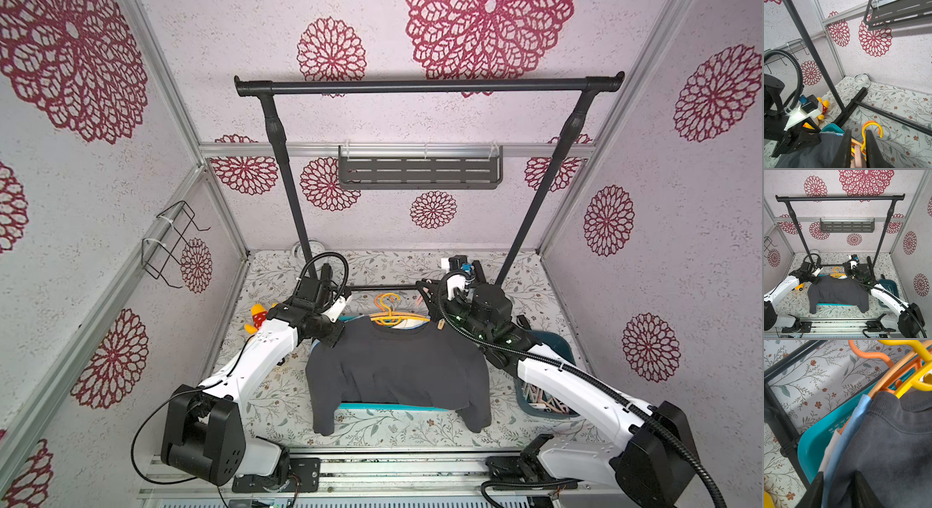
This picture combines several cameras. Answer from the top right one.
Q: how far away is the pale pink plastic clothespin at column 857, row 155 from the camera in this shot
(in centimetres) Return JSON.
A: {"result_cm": 6.3}
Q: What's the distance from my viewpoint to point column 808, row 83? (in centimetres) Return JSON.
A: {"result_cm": 72.5}
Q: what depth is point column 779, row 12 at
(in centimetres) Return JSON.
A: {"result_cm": 54.6}
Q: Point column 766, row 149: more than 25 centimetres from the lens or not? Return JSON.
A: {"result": true}
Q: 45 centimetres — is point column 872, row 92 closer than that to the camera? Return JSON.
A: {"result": false}
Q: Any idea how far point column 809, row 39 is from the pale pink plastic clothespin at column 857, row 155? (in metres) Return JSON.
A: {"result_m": 0.326}
